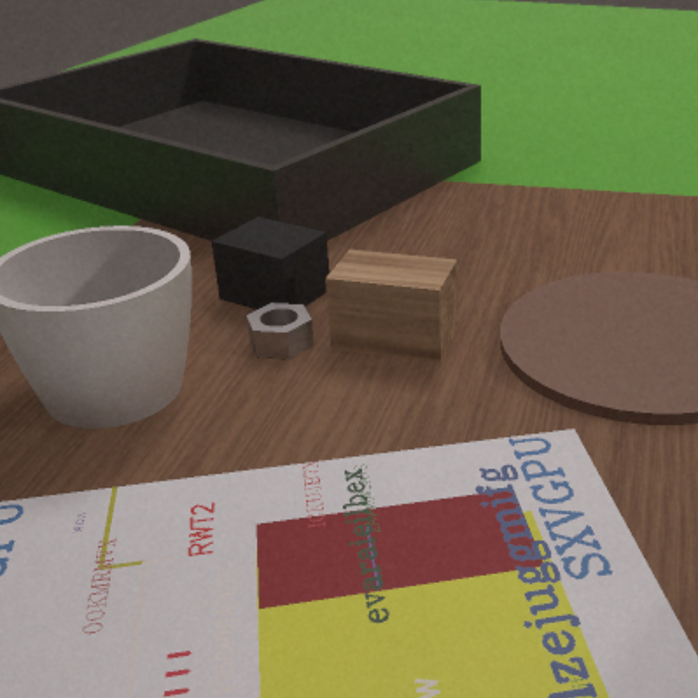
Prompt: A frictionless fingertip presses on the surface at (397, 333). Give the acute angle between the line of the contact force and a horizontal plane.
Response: 0°

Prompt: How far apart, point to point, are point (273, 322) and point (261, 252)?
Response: 26 mm

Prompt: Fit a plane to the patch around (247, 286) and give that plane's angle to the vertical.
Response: 0°

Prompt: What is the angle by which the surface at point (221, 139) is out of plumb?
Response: 90°

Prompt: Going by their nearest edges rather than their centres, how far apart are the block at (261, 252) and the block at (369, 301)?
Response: 20 mm

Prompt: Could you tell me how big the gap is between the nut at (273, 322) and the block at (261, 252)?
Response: 8 mm

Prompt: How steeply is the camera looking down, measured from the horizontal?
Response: 30°

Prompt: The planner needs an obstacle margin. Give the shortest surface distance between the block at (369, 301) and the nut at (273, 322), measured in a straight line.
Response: 6 mm

